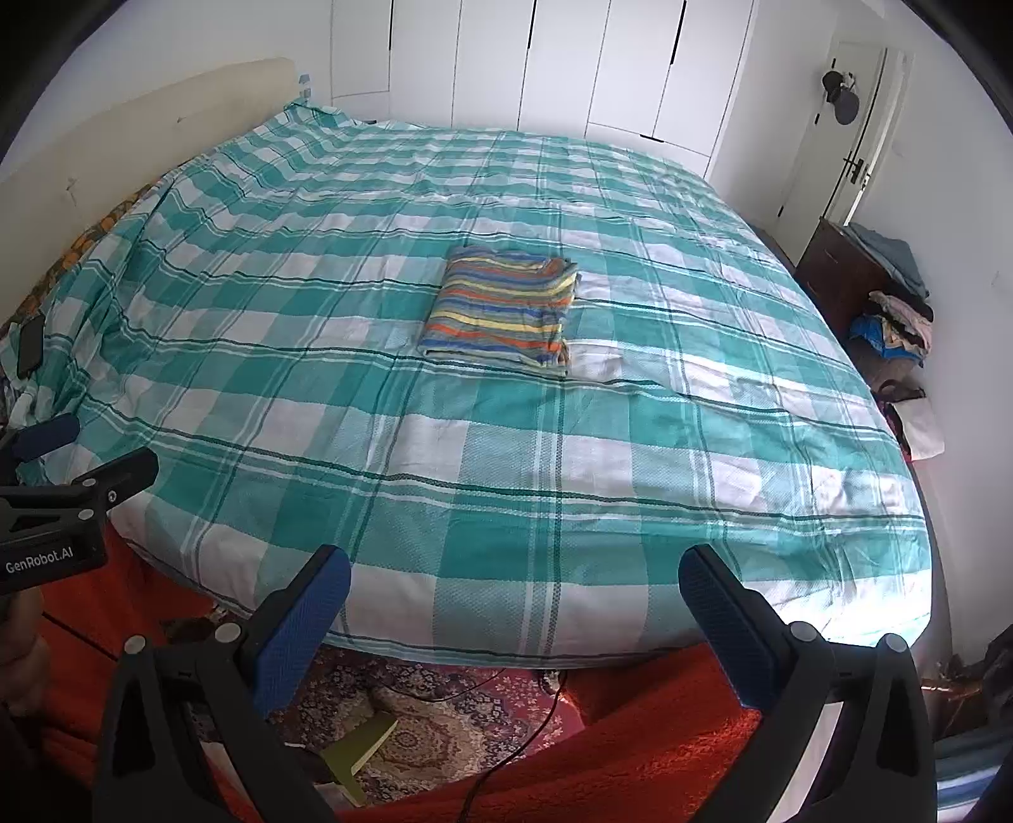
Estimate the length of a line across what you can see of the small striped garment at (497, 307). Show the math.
Actual size: about 18.9 cm
Opposite edges: (434, 298), (566, 317)
Apparent size = sqrt((566 - 434)^2 + (317 - 298)^2) = 133 px
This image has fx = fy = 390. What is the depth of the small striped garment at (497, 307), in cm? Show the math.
Depth = focal length * actual size / apparent size = 390 * 18.9 / 133 = 55.4 cm
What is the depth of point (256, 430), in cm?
38.9
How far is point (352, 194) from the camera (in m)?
0.799
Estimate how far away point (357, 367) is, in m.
0.461
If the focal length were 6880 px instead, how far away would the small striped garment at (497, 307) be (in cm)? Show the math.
Depth = focal length * actual size / apparent size = 6880 * 18.9 / 133 = 977.7 cm
